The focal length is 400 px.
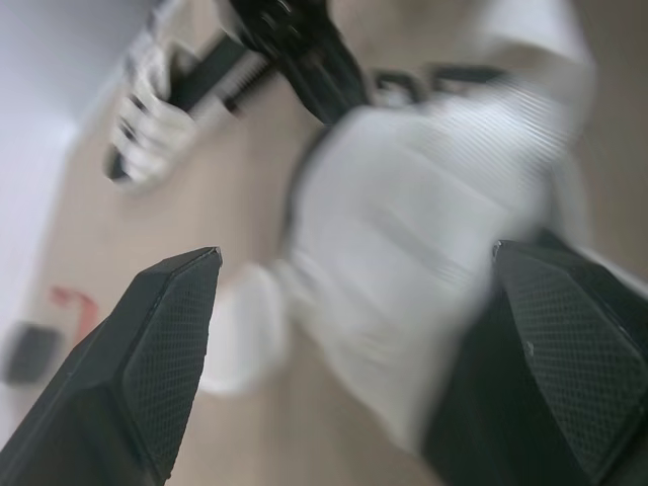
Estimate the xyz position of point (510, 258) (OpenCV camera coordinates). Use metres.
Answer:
(0.044, 0.005, 0.095)

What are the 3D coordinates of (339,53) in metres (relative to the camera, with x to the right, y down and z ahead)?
(0.006, -0.092, 0.196)

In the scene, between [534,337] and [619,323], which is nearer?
[619,323]

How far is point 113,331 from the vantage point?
62 millimetres

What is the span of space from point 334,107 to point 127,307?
0.15m

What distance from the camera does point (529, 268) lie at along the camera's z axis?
87 millimetres

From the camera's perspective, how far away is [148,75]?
0.35 m

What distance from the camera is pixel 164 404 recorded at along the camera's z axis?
67 millimetres

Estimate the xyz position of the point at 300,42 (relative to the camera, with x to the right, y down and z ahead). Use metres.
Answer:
(-0.013, -0.100, 0.201)

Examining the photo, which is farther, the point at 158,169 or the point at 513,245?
the point at 158,169

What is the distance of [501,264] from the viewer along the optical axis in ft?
0.32

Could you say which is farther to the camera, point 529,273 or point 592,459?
point 529,273

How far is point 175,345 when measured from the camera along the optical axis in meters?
0.07

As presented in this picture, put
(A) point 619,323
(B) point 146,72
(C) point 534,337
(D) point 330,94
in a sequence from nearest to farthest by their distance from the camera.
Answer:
(A) point 619,323
(C) point 534,337
(D) point 330,94
(B) point 146,72

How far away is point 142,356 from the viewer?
0.06m

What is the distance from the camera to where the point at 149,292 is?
70 millimetres

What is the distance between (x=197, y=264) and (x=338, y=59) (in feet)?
0.48

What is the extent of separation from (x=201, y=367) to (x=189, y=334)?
11 millimetres

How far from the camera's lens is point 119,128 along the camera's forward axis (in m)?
0.37

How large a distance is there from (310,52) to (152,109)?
210mm

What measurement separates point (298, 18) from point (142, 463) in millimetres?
199

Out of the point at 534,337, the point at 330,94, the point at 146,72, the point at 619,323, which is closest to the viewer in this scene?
the point at 619,323
